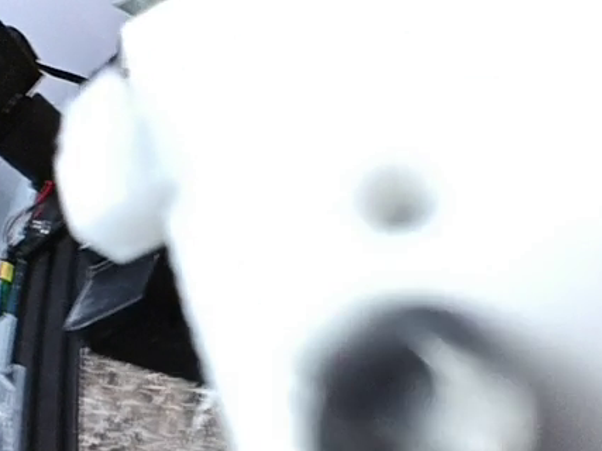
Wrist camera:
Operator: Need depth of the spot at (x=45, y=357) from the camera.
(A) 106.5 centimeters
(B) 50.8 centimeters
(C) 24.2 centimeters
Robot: C
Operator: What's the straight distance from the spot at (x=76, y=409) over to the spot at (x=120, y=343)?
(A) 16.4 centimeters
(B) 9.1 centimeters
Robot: A
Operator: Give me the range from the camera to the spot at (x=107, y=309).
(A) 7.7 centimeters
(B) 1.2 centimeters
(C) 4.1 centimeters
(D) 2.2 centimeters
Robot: A
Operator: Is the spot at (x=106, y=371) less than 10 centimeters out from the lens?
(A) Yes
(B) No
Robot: B
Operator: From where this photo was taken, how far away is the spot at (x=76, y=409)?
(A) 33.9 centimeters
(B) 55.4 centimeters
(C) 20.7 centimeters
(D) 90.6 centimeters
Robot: C
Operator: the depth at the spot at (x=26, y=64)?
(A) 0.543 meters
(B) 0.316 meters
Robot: B
